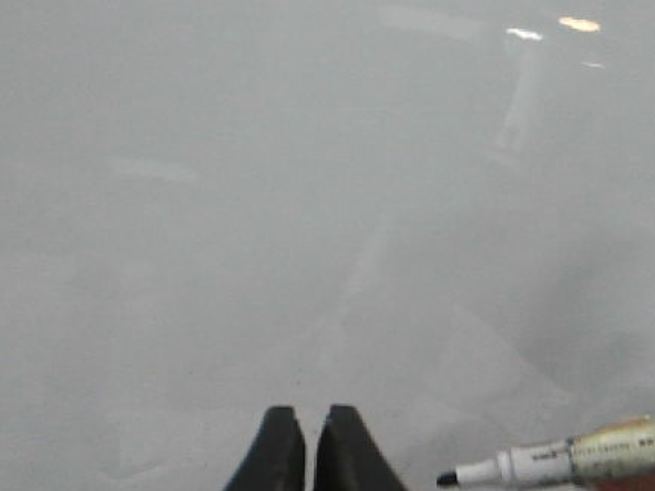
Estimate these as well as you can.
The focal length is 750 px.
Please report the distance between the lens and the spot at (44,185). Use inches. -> 7.3 inches
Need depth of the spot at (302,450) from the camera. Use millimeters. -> 98 millimeters
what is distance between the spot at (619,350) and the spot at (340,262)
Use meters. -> 0.181 meters
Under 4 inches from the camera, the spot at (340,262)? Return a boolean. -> false
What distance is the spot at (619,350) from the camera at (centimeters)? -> 35.8 centimeters
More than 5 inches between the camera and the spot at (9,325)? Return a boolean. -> true
